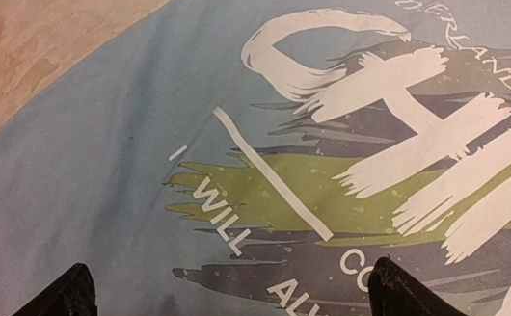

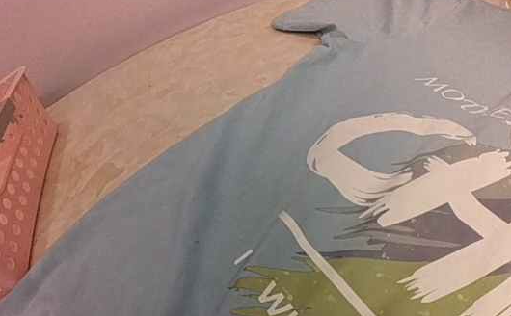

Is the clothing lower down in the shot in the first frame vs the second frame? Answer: No
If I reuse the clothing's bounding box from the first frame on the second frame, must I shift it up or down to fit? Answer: Down
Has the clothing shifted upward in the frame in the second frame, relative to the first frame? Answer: No
